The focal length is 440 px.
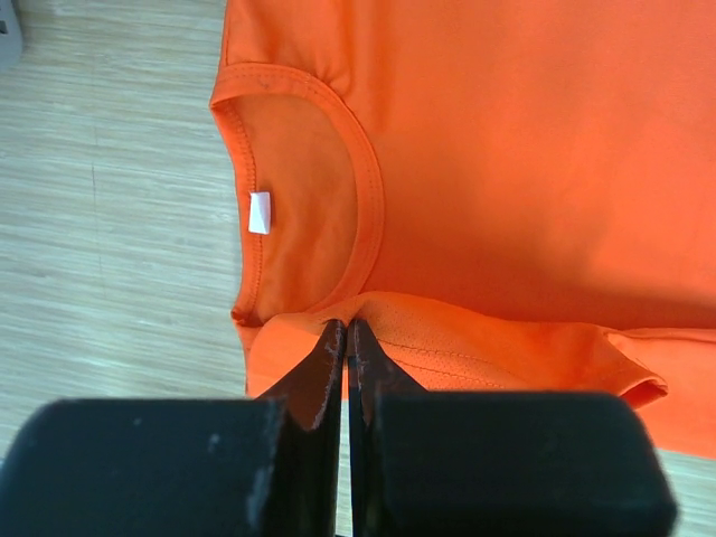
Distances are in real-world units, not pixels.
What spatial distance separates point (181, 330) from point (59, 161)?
0.136 meters

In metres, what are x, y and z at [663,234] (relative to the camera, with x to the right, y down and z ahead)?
(0.162, -0.020, 0.232)

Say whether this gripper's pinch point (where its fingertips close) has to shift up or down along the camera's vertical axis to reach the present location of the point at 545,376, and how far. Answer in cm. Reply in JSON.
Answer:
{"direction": "down", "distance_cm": 3.7}

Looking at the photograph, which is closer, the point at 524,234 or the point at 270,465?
the point at 270,465

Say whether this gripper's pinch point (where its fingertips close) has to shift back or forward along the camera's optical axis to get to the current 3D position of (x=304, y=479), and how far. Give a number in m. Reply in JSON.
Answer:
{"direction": "back", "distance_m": 0.099}

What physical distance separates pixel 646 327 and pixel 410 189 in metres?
0.161

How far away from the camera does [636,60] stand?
198mm

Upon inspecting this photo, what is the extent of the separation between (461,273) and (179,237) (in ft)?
0.594

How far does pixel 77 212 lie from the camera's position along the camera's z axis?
290mm

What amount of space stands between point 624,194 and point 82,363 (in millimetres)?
408

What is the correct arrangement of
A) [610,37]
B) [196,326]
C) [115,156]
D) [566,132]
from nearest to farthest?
[610,37] → [566,132] → [115,156] → [196,326]

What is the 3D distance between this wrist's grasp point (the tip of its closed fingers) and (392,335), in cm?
5.0

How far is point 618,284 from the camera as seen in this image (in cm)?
24.8

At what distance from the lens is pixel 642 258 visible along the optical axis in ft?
0.785

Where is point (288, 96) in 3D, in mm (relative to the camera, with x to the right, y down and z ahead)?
(-37, -92, 231)

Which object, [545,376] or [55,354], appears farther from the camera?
[55,354]

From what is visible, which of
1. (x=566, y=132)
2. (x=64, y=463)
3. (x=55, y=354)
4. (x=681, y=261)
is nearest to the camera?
(x=64, y=463)

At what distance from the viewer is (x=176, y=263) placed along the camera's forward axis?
0.972 feet

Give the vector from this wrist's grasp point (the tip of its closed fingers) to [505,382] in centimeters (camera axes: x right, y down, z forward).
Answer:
(7.0, 3.3, 5.2)

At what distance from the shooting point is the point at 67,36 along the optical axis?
23.6cm

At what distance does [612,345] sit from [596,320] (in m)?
0.022

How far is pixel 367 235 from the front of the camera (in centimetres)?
26.0

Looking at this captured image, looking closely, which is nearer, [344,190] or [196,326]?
[344,190]

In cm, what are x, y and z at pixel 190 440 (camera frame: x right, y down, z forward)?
(-1.2, 1.2, 3.2)

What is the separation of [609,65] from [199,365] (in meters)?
0.322

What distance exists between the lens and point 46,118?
261mm

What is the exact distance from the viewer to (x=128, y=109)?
0.250m
